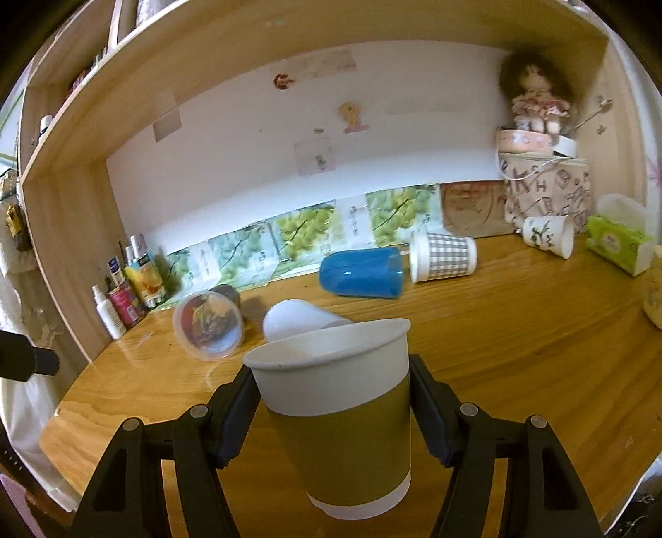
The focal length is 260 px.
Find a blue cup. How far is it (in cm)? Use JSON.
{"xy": [371, 271], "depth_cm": 30.4}
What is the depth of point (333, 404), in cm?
7.3
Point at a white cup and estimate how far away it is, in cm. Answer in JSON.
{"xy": [293, 316], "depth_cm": 23.8}
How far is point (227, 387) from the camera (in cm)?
8.6
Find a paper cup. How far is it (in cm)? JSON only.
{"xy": [334, 389], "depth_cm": 7.3}
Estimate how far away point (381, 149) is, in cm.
43.0
